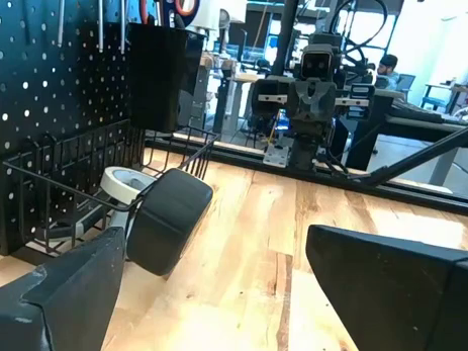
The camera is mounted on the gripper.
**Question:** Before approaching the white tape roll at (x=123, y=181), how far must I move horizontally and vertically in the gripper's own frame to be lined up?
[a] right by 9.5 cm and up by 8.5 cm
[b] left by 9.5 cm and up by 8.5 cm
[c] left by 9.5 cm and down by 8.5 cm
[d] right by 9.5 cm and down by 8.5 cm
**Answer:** c

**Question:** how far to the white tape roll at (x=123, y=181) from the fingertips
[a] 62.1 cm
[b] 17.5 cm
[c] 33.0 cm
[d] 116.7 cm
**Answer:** c

